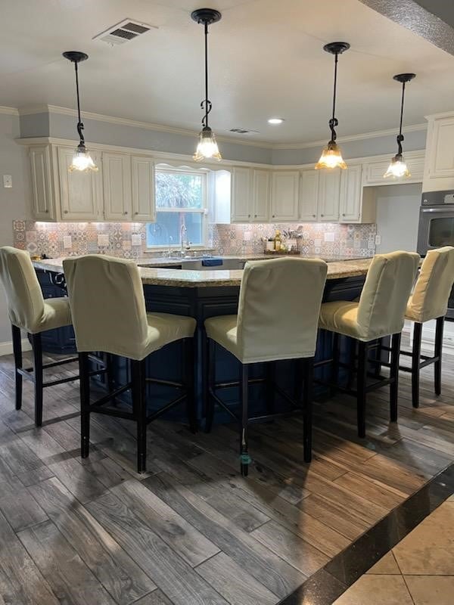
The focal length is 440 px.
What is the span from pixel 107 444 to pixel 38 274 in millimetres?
2471

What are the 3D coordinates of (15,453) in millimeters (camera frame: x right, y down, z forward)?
(-1257, 897, 2592)

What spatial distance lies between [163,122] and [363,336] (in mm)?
3676

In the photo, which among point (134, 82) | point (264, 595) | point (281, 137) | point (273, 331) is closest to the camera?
point (264, 595)

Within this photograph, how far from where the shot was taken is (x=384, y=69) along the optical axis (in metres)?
3.21

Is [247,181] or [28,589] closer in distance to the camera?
[28,589]

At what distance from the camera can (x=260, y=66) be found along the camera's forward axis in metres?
3.16

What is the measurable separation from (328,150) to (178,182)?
3.15 meters

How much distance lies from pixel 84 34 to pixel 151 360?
2074 millimetres

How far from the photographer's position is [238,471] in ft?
7.89

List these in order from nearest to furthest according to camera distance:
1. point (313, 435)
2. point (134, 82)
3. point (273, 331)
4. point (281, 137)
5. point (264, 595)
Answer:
point (264, 595), point (273, 331), point (313, 435), point (134, 82), point (281, 137)

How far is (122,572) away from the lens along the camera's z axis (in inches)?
67.5

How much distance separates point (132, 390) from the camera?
273 centimetres

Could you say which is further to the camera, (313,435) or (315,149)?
(315,149)

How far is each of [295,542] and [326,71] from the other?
314 centimetres

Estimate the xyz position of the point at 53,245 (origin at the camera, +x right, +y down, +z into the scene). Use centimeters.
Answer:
(-192, -63, 481)

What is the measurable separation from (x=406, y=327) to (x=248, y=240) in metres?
2.65

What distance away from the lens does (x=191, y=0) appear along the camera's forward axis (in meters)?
2.24

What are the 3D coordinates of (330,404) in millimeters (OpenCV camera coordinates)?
(787, 775, 3320)

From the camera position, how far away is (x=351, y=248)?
617 centimetres

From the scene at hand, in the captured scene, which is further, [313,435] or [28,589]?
[313,435]

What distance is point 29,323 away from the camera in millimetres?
2861

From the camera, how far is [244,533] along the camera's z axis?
1927mm
